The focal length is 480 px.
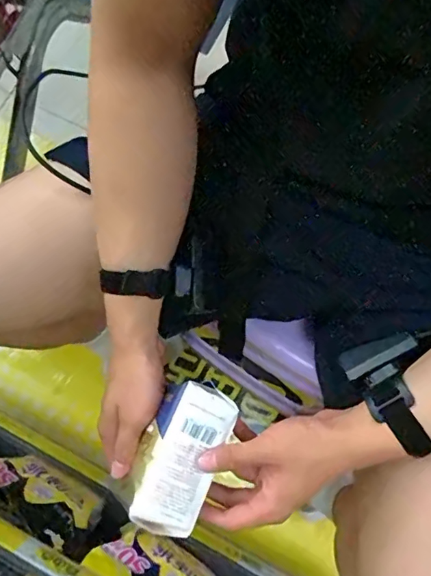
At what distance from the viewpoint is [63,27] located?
0.78 m

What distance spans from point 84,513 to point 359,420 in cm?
47.7

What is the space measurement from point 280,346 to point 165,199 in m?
0.25

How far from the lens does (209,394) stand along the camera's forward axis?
0.42 m

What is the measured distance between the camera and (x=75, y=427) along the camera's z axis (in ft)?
3.39

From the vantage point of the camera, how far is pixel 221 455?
408 mm

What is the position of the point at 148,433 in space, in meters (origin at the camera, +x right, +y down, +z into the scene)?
(-0.060, 0.128, 0.426)

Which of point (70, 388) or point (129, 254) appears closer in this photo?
point (129, 254)

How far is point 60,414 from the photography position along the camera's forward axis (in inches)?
41.30

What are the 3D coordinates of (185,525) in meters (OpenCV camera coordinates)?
(-0.025, 0.195, 0.394)

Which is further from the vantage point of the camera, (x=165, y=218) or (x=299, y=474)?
(x=165, y=218)

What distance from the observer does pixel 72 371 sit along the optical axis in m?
1.11

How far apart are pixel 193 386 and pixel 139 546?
374 millimetres

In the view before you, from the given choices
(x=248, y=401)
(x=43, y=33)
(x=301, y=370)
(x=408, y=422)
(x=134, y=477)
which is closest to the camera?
(x=408, y=422)

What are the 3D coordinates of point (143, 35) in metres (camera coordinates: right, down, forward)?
(-0.055, -0.193, 0.373)

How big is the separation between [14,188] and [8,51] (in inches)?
13.06

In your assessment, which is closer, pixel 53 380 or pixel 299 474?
pixel 299 474

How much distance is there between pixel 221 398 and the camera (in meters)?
0.43

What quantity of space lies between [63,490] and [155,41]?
0.60m

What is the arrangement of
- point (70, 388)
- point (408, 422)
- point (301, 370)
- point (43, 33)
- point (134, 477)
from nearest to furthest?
point (408, 422)
point (134, 477)
point (301, 370)
point (43, 33)
point (70, 388)

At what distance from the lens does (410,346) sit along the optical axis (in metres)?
0.42

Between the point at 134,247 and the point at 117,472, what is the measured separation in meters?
0.21

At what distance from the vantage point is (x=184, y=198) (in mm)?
444
